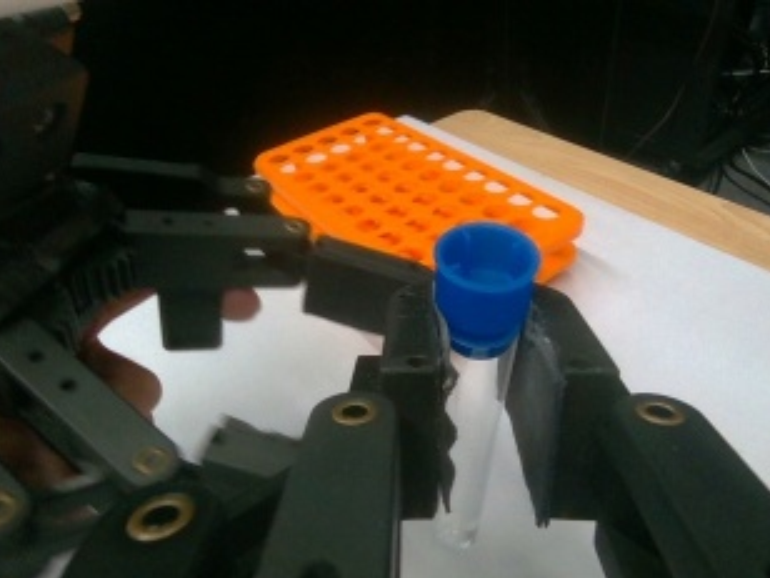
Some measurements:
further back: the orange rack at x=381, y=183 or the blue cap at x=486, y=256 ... orange rack
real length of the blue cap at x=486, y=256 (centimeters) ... 2.1
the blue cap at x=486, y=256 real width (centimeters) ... 1.4
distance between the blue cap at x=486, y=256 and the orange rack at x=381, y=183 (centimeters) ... 30.8
